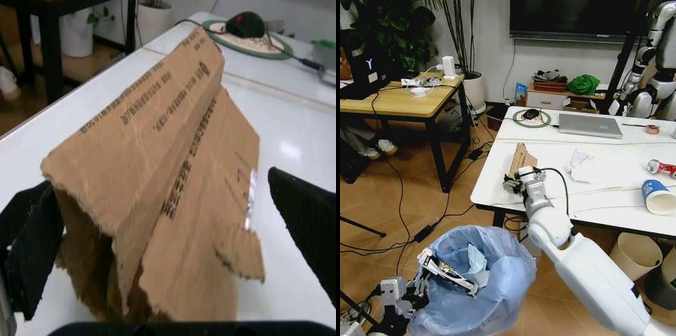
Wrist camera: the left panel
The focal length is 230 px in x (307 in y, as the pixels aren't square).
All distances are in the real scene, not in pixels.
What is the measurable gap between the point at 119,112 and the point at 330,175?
225mm

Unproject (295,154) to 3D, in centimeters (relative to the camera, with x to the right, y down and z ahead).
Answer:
(13.7, -1.1, 25.5)

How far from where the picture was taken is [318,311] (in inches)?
5.69

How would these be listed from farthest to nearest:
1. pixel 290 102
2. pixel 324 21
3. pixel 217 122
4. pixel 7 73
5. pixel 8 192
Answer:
pixel 324 21 → pixel 7 73 → pixel 290 102 → pixel 217 122 → pixel 8 192

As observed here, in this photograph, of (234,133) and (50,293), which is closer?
(50,293)

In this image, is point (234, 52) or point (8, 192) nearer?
point (8, 192)

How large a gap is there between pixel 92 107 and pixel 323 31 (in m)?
2.298

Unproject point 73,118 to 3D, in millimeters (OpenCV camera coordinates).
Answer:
(-97, -38, 226)

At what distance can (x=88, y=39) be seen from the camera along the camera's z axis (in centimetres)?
224.9

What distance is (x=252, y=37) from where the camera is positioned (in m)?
0.544

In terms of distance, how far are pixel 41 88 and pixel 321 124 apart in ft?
6.355

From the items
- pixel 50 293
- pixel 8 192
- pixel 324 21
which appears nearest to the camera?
pixel 50 293

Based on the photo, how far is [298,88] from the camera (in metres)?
0.388

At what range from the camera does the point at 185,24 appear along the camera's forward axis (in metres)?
0.546

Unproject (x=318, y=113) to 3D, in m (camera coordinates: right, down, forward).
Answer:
(0.212, -0.058, 0.335)

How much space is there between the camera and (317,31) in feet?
6.398

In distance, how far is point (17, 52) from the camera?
2006 millimetres

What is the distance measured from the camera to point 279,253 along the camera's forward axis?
0.547 feet

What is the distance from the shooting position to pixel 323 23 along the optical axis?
6.294 ft

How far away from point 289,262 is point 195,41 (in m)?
0.157

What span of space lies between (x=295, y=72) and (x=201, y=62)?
1.049ft

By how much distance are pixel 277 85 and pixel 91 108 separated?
11.74 inches

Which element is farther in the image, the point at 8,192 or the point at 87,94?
the point at 87,94
